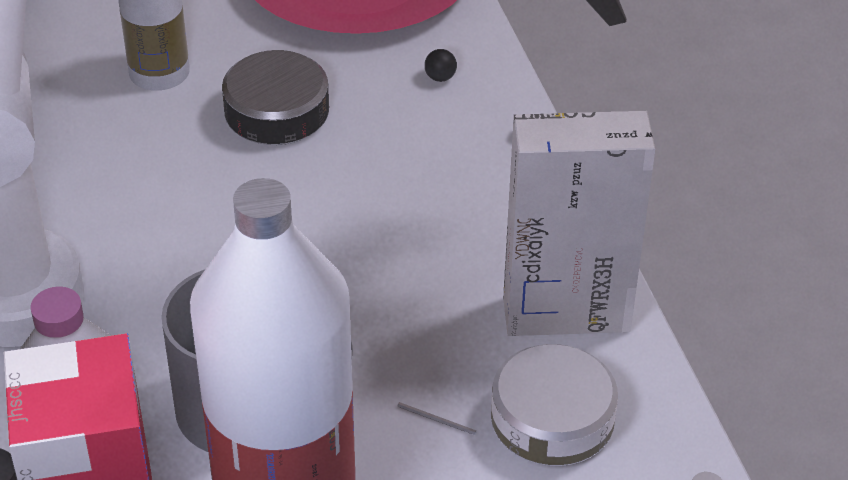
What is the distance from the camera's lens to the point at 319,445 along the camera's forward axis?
101.4cm

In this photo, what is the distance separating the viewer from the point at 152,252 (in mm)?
1329

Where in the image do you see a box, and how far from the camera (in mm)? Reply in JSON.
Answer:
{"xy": [576, 221], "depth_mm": 1192}

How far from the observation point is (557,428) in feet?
3.834

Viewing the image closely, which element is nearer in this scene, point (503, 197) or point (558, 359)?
point (558, 359)

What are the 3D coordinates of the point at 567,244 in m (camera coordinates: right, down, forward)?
(0.098, 0.003, 1.207)

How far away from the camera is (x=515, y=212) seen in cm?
118.3

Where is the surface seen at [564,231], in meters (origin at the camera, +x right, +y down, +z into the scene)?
(0.095, -0.006, 1.198)

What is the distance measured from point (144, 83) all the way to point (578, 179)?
0.451 meters

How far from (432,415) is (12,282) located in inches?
12.15

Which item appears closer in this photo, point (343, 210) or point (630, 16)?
point (343, 210)

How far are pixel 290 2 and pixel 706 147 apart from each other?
53.31 inches

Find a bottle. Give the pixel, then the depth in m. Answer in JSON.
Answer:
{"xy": [274, 349], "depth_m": 0.947}

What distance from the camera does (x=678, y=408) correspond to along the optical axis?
48.29 inches

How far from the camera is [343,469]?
105.2cm

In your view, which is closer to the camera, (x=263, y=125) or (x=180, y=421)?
(x=180, y=421)

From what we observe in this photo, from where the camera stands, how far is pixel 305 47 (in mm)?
1501

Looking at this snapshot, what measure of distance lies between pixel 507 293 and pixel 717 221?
1.437 m

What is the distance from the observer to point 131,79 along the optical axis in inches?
57.76
